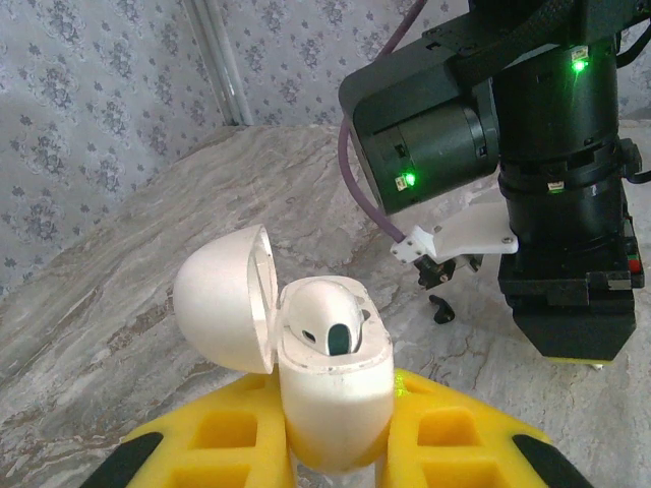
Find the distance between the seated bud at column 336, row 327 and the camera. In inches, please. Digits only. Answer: 2.5
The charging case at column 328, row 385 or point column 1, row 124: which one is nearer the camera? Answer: charging case at column 328, row 385
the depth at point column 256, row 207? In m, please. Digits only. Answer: 0.508
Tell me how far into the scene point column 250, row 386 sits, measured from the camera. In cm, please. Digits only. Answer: 7.7
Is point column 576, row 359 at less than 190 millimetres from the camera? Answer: nope
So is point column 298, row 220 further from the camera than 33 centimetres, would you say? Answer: yep
